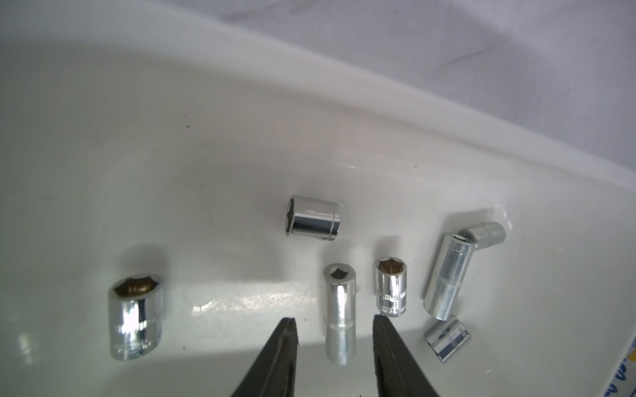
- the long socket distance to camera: 114 millimetres
